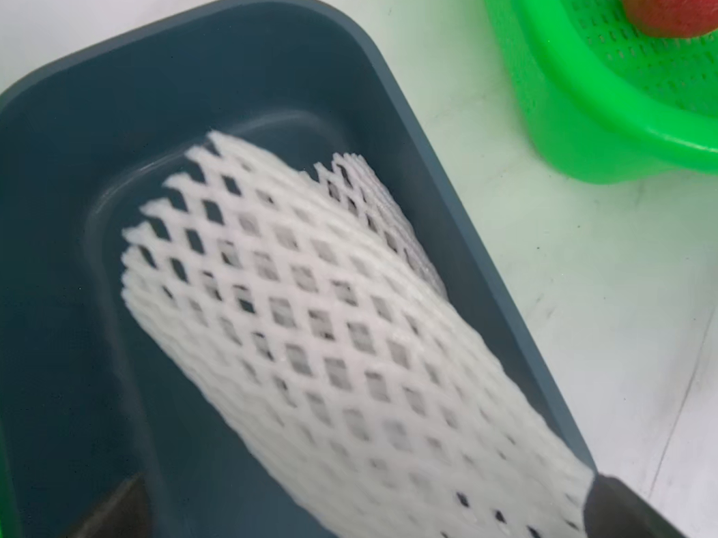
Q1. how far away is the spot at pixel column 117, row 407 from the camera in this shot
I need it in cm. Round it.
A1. approx. 20 cm

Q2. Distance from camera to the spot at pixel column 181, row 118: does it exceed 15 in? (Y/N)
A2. N

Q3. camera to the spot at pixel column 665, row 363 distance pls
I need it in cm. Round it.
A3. approx. 21 cm

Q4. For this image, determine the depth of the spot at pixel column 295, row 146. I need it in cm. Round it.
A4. approx. 23 cm

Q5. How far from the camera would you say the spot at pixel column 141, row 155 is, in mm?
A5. approx. 220 mm

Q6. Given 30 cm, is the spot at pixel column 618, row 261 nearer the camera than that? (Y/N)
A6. Y

